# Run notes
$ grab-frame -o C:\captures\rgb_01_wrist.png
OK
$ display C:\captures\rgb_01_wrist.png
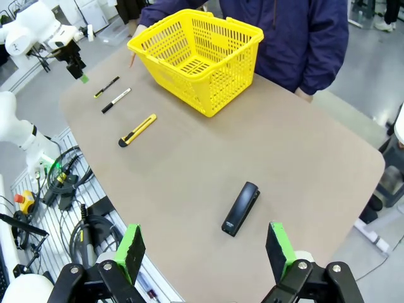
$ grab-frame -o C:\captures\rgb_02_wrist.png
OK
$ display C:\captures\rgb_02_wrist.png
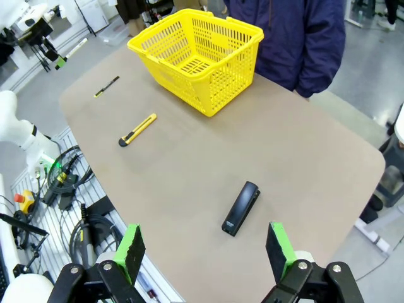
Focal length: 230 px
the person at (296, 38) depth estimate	63 centimetres.
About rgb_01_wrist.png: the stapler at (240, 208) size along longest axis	12 centimetres.
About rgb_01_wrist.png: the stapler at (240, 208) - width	4 centimetres.
